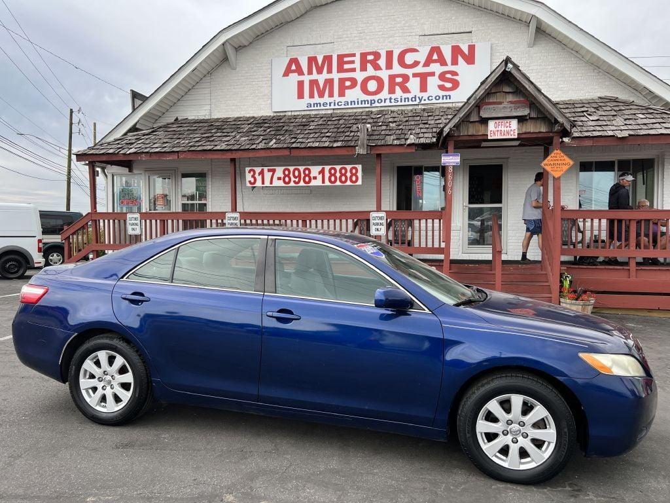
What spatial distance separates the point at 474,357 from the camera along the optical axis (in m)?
2.99

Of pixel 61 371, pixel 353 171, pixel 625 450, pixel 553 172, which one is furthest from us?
pixel 353 171

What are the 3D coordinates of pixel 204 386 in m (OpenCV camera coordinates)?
(-0.94, 0.97, 3.51)

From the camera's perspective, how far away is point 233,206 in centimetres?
1080

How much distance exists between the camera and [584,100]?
10.2m

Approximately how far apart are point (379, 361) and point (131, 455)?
70.6 inches

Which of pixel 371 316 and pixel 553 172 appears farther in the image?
pixel 553 172

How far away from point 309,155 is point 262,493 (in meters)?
8.20

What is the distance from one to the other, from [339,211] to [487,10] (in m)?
5.48

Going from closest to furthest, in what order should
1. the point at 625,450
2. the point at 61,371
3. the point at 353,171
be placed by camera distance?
the point at 625,450
the point at 61,371
the point at 353,171

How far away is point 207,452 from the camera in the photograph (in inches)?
132

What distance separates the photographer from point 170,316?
3.53 meters

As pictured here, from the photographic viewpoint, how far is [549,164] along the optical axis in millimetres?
8016

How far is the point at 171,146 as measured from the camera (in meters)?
10.8

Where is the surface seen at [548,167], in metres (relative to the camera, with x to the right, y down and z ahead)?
(3.52, -1.38, 8.02)

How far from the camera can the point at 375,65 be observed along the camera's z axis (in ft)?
36.8

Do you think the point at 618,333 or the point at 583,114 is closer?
the point at 618,333

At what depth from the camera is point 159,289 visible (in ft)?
12.0

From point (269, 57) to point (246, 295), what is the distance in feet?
32.6

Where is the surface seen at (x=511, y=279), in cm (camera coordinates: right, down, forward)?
(313, 49, 861)

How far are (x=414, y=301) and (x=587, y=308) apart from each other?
5664 mm

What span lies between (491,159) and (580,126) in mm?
2076

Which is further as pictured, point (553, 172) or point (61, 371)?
point (553, 172)
